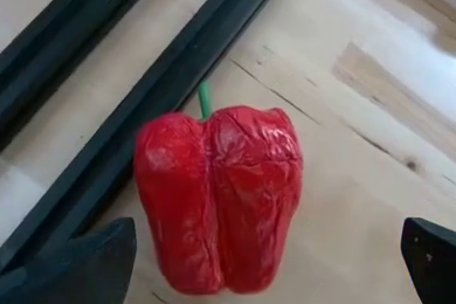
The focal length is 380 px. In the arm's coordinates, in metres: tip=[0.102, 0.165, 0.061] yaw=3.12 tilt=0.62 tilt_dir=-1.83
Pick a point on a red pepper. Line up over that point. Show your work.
Red pepper: pixel (219, 197)
Where the gripper would land: (253, 244)
Offset right in the picture ≈ -0.012 m
Offset up in the picture ≈ 0.017 m
Picture right, in the arm's axes = (cos(yaw), sin(yaw)) = (cos(3.12), sin(3.12)) = (-1.000, 0.022)
Picture up, in the arm's axes = (-sin(yaw), cos(yaw)) = (-0.022, -1.000)
Move = offset right · picture right + offset up · picture up = -0.012 · (-1.000, 0.022) + 0.017 · (-0.022, -1.000) = (0.012, -0.017) m
New position = tip + move = (0.102, 0.165) + (0.012, -0.017) = (0.114, 0.148) m
Distance to move = √(0.012² + (-0.017)²) = 0.021 m
Lined up to begin with (within 0.02 m)? 0.021 ≥ 0.02, so no
